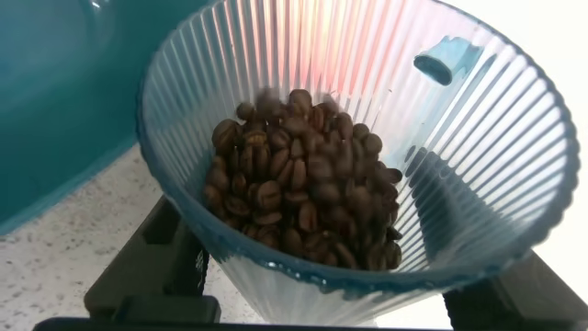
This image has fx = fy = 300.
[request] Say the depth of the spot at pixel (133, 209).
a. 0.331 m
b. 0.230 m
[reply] b.
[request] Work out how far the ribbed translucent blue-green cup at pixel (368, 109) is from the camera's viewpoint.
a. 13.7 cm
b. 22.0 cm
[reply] a.
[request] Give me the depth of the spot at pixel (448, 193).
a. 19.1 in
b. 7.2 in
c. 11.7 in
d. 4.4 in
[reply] d.
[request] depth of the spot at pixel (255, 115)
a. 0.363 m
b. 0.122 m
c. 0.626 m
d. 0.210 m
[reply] b.
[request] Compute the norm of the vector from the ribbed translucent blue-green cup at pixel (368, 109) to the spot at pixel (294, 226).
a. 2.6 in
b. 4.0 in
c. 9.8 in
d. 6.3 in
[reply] a.
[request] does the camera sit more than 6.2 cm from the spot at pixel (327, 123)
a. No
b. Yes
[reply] b.
